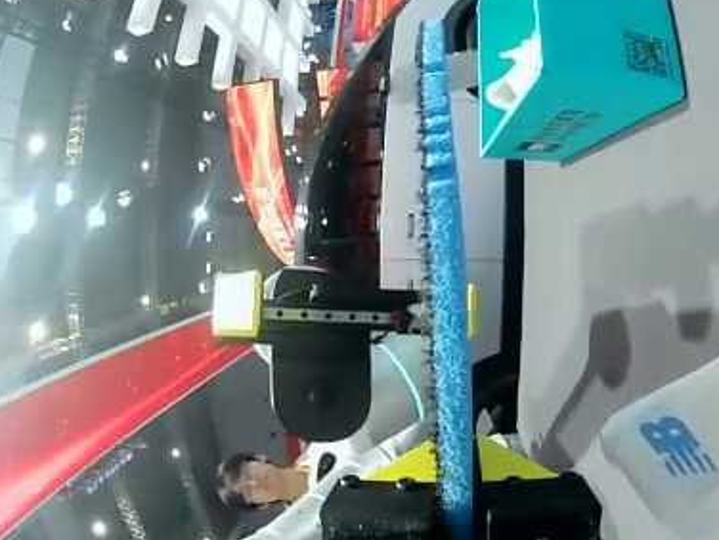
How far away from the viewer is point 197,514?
527.3 cm

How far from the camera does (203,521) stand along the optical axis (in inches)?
209.42

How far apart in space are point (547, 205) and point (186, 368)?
600.2 cm

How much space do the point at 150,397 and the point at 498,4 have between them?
574.4 cm

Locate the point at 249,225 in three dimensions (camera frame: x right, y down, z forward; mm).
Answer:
(-1878, -754, 6672)

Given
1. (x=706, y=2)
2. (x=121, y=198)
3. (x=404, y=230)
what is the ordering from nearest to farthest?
(x=706, y=2), (x=404, y=230), (x=121, y=198)

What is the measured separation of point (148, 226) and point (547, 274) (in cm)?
571.7

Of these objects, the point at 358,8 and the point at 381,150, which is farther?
the point at 358,8

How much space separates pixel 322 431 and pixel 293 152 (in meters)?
6.377

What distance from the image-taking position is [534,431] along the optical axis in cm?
75.1

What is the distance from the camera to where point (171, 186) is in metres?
5.557

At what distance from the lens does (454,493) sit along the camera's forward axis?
7.5 centimetres

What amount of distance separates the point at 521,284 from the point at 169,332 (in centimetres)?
491.8

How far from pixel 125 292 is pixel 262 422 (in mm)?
3160

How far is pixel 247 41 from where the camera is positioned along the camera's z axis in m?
6.514

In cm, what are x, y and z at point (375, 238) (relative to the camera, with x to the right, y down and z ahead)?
(10.6, -21.2, 272.5)

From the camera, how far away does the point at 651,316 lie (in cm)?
32.4

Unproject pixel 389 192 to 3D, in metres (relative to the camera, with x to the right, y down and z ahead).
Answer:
(0.183, -0.506, 2.622)

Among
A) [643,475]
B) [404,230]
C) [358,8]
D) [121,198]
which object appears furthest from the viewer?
[358,8]

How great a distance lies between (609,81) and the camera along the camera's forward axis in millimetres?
259

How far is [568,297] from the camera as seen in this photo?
0.580 meters

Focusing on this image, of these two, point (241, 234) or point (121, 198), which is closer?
point (121, 198)

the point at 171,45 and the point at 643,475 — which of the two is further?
the point at 171,45
